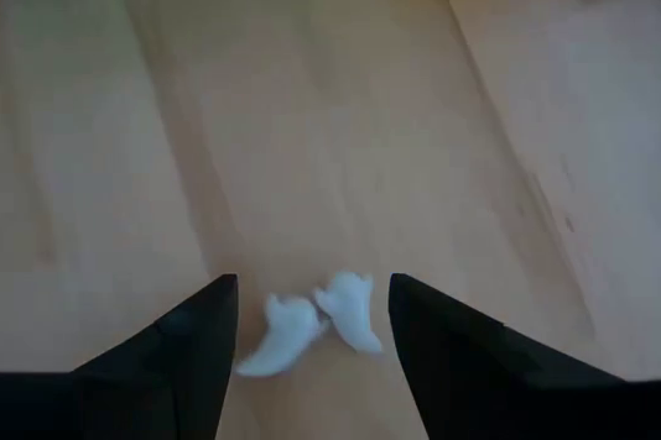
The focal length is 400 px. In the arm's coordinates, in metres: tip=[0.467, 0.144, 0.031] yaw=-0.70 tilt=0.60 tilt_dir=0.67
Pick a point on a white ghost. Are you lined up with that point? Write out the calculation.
White ghost: pixel (343, 302)
Spot straight below the gripper: (288, 293)
Gap right in the picture ~ 0.018 m
Gap up in the picture ~ -0.003 m
Picture right, in the arm's axes = (cos(yaw), sin(yaw)) = (cos(-0.70), sin(-0.70)) = (0.765, -0.644)
Picture up, in the arm's axes = (-sin(yaw), cos(yaw)) = (0.644, 0.765)
Move = gap right * picture right + gap up * picture up = 0.018 * (0.765, -0.644) + (-0.003) * (0.644, 0.765) = (0.012, -0.014) m
Target = tip + move = (0.467, 0.144) + (0.012, -0.014) = (0.479, 0.130) m
Distance to move = sqrt(0.012**2 + (-0.014)**2) = 0.018 m
Lined up (within 0.02 m)? 0.018 < 0.02, so yes
